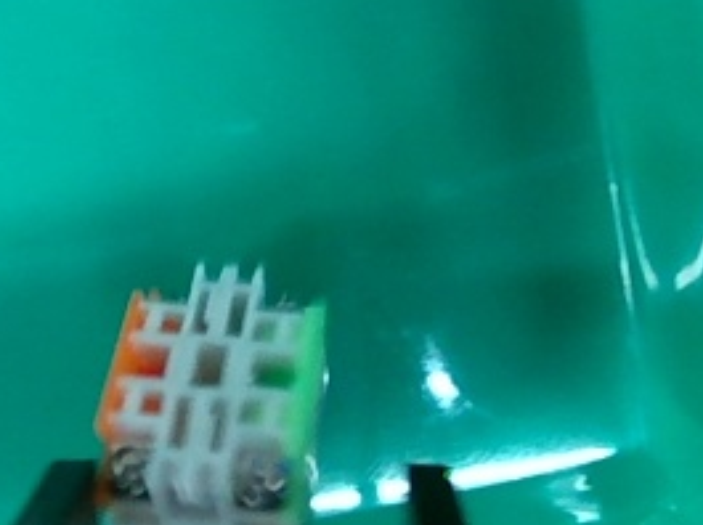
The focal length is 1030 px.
Query: How far from the camera would you say pixel 685,237 is?
Result: 16.7 cm.
Query: Find the whitish-grey switch and give the pixel.
Result: 218,399
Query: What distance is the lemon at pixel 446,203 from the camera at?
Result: Can't see any lemon.
